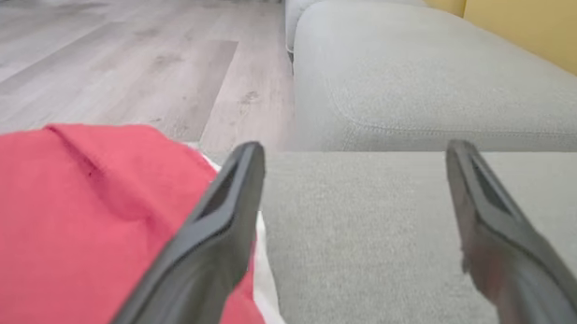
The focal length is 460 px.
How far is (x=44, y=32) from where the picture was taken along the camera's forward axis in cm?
227.2

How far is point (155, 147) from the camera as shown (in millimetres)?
276

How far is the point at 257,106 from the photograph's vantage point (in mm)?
1543

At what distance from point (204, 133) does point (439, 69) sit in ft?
2.531

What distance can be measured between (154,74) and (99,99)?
303 mm

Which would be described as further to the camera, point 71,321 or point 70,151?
point 70,151

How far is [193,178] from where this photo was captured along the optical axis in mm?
261

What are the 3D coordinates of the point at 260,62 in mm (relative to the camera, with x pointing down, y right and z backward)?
(-439, -119, -2012)

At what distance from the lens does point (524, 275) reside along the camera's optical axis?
0.230ft

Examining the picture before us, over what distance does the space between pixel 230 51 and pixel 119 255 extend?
6.584ft

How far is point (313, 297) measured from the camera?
263mm

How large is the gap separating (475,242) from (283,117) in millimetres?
1389

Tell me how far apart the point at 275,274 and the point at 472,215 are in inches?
8.20

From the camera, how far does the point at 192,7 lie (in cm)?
307.2

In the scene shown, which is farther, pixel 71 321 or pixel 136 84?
pixel 136 84

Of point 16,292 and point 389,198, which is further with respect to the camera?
point 389,198

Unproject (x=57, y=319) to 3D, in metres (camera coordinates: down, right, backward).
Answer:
(0.055, -0.080, -0.176)

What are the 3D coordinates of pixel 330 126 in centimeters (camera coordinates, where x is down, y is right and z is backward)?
(-5.2, 6.3, -66.9)

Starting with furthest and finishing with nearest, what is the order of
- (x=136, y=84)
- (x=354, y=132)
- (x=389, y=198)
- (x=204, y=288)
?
(x=136, y=84) → (x=354, y=132) → (x=389, y=198) → (x=204, y=288)

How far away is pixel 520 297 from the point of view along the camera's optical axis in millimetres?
69

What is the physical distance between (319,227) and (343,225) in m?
0.017

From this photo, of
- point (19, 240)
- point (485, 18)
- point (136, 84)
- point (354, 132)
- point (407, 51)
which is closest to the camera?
point (19, 240)

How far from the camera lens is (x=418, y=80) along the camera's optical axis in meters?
0.711
